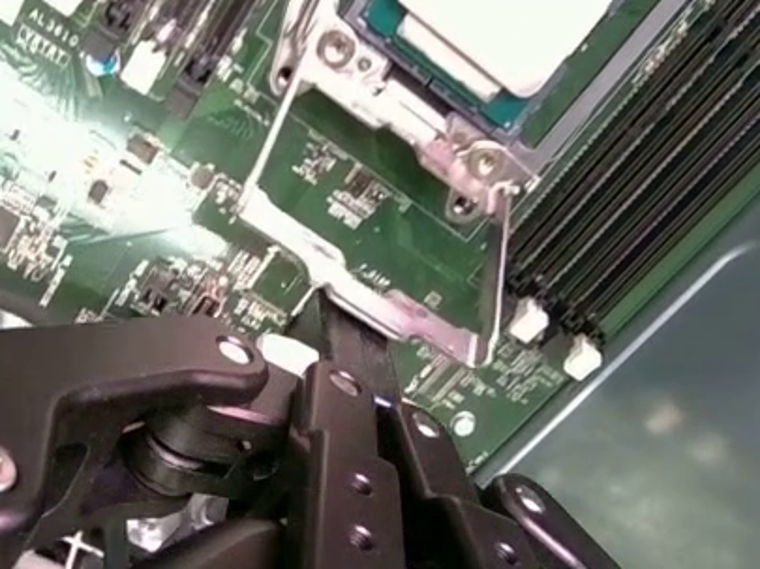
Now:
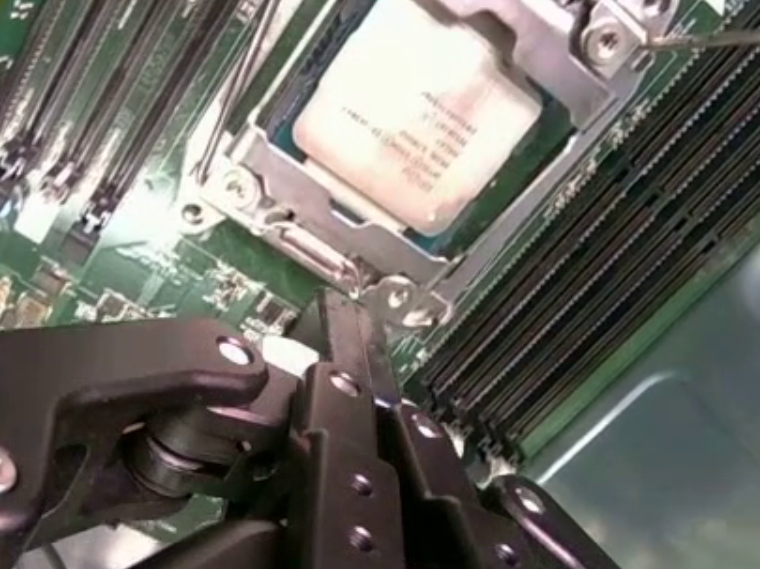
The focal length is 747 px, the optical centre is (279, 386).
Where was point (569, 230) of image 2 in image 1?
[657, 95]
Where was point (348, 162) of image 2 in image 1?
[445, 19]
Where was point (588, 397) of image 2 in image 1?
[666, 275]
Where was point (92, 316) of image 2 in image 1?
[181, 188]
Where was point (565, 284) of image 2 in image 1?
[650, 154]
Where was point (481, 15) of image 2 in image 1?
out of view
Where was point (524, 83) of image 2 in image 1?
out of view
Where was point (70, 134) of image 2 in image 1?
out of view
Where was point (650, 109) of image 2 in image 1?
out of view
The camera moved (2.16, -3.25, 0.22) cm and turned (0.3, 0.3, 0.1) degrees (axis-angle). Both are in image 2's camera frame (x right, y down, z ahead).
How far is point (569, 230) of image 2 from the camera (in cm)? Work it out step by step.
In image 1: (657, 95)
Lens distortion: small
Without the rotation = (657, 95) rotated by (-0.3, -0.3, -0.1) degrees = (651, 100)
Parallax in y = 100 - 230 = -130 px
Pixels from centre = 100 - 386 = -286 px
Depth = (focal length * move down - pixels from centre * move ahead) / parallax = (747 * (-3.25) - (-286) * 0.22) / (-130) = (-2427.75 - (-62.92)) / (-130) = -2364.83 / (-130) = 18.2 cm
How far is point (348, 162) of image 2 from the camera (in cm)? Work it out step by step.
In image 1: (445, 19)
Lens distortion: small
Without the rotation = (445, 19) rotated by (-0.3, -0.3, -0.1) degrees = (440, 24)
Parallax in y = 24 - 162 = -138 px
Pixels from centre = 24 - 386 = -362 px
Depth = (focal length * move down - pixels from centre * move ahead) / parallax = (747 * (-3.25) - (-362) * 0.22) / (-138) = (-2427.75 - (-79.64)) / (-138) = -2348.11 / (-138) = 17.0 cm
